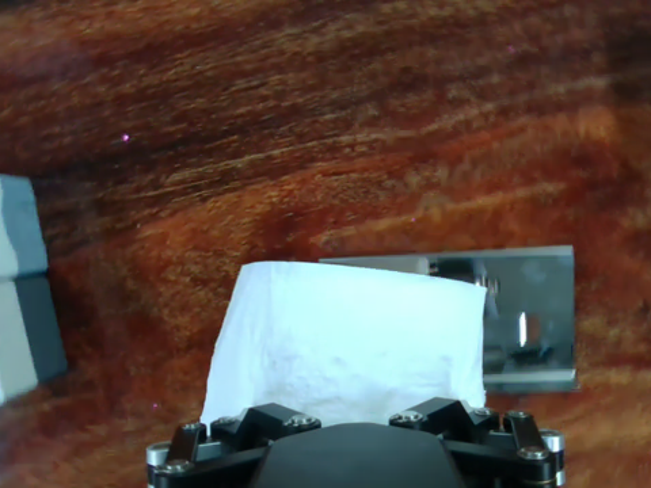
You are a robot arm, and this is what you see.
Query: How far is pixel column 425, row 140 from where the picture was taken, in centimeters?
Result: ~43.7 centimeters
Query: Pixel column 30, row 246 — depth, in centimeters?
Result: ~44.7 centimeters
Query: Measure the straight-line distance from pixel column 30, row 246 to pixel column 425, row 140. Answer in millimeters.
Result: ~290 millimeters
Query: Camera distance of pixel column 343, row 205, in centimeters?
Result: ~44.5 centimeters
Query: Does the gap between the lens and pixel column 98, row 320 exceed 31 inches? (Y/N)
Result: N
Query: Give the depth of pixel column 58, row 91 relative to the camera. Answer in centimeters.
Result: ~46.2 centimeters
